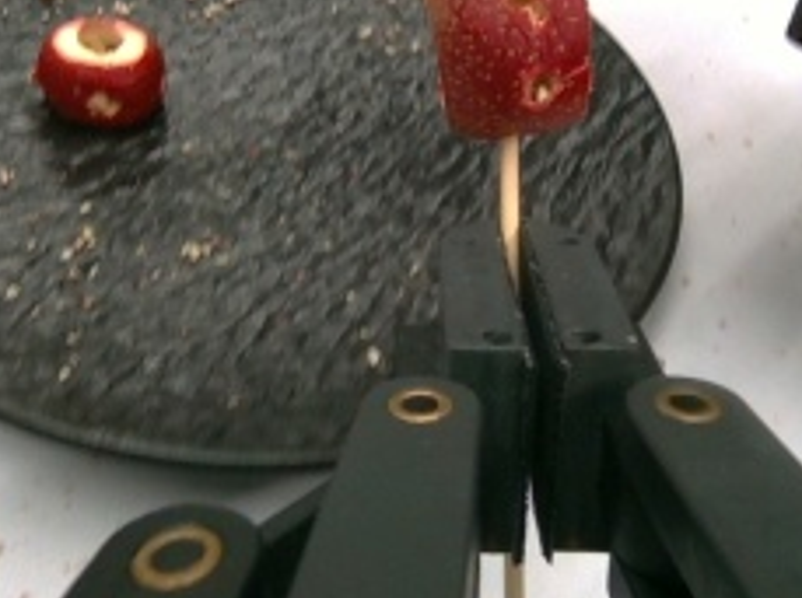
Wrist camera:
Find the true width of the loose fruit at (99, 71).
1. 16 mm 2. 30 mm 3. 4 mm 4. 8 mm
2. 30 mm
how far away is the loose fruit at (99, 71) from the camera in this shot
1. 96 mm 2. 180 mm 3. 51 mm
2. 180 mm
